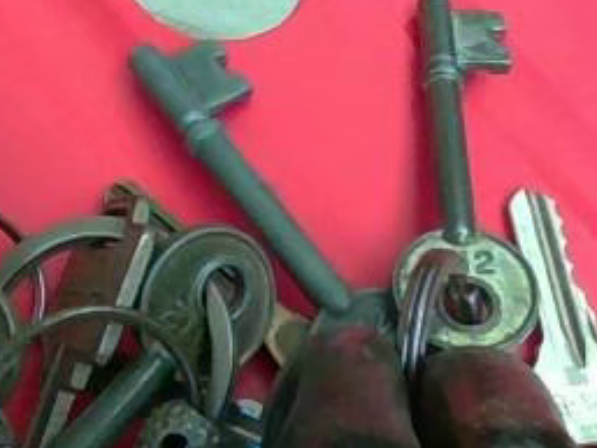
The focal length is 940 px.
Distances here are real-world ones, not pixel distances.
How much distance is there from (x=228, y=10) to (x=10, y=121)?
0.128ft

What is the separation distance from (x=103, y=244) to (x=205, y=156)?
0.062 ft

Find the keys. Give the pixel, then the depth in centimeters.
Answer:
[119, 416], 10.9 centimeters

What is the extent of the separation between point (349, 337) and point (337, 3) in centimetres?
6.3

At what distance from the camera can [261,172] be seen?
13.1 centimetres

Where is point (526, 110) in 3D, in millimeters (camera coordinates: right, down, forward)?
(34, -17, 143)

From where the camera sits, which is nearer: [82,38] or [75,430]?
[75,430]

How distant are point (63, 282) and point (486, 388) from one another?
0.06m

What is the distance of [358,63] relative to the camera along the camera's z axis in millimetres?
143

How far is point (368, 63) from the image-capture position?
0.14 meters

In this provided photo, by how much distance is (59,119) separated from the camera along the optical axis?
131mm

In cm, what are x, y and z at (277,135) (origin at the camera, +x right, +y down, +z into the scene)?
(-0.3, -1.2, 13.5)

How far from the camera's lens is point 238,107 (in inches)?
5.38

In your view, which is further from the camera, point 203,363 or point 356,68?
point 356,68

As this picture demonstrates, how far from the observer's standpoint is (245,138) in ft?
0.44

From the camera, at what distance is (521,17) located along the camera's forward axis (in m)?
0.15

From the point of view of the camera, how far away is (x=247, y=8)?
150mm

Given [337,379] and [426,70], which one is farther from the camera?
[426,70]
